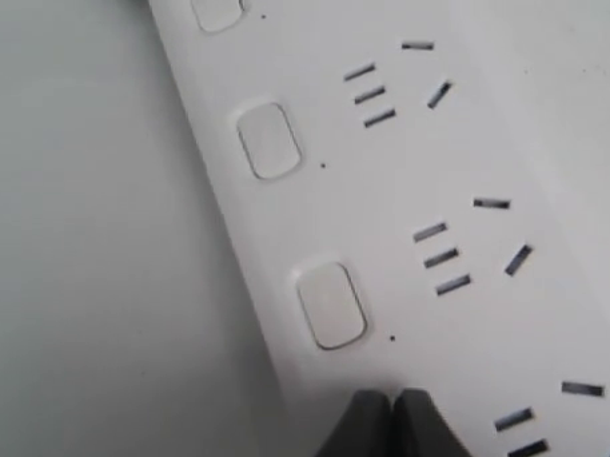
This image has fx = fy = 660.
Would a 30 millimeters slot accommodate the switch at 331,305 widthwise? yes
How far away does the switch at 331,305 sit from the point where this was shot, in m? 0.127 meters
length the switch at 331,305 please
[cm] 1.6 centimeters
